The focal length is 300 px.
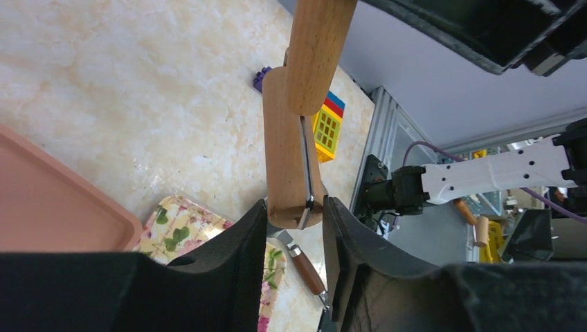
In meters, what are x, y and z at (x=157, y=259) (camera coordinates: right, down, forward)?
(-0.172, 0.115, 0.363)

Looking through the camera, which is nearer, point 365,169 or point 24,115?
point 24,115

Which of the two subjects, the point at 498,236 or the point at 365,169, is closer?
the point at 365,169

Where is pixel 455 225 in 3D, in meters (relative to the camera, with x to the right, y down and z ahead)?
(0.463, 0.177, 0.879)

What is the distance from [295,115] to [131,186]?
294mm

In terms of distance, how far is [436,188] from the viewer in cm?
50.1

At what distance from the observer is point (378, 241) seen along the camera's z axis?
0.092 m

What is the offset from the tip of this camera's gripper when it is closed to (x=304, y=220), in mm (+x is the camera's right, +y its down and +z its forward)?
(3, 9, 5)

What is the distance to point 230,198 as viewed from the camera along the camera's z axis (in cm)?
44.6

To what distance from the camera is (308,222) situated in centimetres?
15.7

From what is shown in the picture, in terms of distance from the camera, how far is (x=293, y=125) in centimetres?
15.9

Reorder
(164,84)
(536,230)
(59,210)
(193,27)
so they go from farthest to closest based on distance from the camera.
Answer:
(536,230)
(193,27)
(164,84)
(59,210)

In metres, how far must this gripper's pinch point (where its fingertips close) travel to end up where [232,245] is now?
0.066

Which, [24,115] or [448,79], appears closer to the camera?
[24,115]

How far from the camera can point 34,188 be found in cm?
29.8

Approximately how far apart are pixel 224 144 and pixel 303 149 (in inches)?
12.79

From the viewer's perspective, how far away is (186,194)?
40.5 centimetres

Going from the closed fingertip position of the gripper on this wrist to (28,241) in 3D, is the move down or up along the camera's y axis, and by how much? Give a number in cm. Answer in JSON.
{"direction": "down", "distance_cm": 5.4}

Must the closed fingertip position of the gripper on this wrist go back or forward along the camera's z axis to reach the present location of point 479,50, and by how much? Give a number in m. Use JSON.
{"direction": "back", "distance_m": 0.041}

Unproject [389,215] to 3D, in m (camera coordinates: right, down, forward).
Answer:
(0.206, 0.112, 0.677)

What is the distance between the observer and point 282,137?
161 mm

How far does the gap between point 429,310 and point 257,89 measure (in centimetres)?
51.4

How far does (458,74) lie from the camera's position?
685 millimetres

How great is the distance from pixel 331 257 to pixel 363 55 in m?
0.697

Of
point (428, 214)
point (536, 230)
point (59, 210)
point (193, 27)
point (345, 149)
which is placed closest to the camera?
point (59, 210)

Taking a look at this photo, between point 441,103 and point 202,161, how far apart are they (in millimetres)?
634

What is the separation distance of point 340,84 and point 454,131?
15.32 inches
